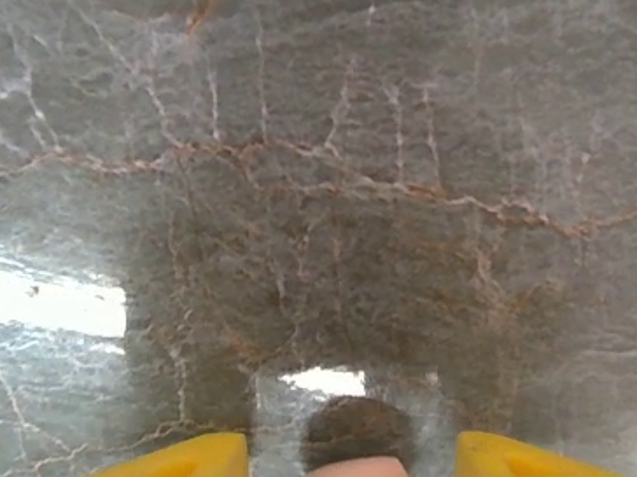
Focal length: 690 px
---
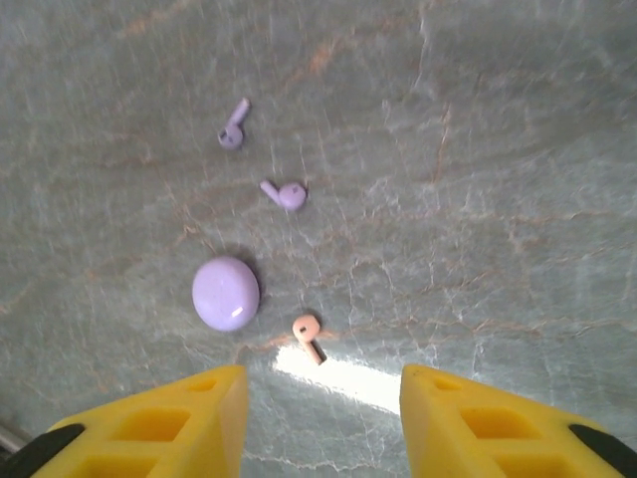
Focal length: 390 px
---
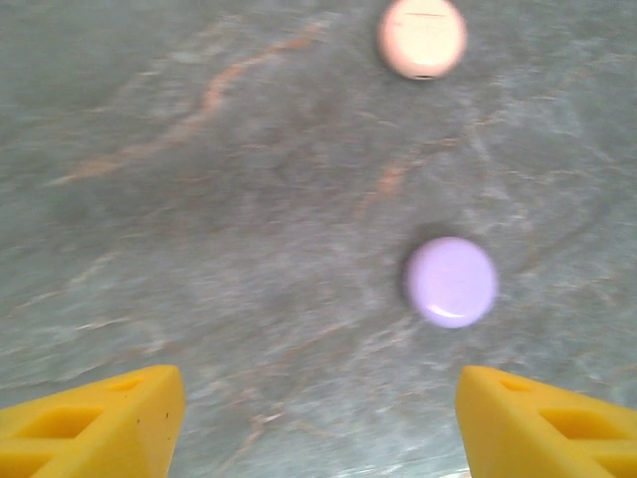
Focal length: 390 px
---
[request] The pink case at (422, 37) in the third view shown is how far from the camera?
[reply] Looks like 22.4 centimetres.
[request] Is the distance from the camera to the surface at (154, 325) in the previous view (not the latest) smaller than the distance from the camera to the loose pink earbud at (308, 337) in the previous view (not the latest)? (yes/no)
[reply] no
